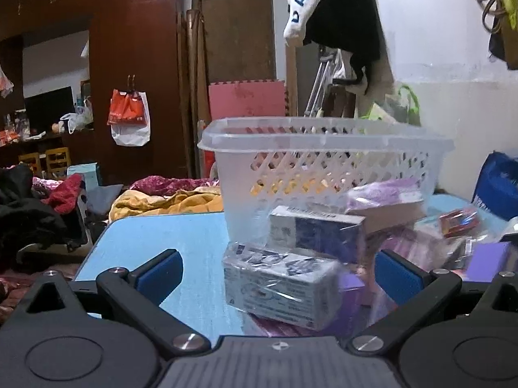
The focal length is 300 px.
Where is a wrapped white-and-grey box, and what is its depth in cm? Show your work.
Location: (281, 285)
Edges: (223, 268), (341, 298)
Span in the image = √((341 − 223)² + (298 − 268)²) = 122 px
True span ≈ 6.8 cm
Distance = focal length × true span ÷ span in the image = 300 × 6.8 ÷ 122 = 16.7 cm
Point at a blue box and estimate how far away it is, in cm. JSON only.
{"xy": [313, 232], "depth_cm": 22.2}
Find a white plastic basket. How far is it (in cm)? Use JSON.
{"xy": [325, 155], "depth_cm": 28.3}
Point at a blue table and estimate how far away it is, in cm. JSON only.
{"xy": [162, 240], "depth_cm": 33.9}
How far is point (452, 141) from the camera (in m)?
0.291
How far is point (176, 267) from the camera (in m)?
0.126
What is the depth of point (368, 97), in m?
1.498
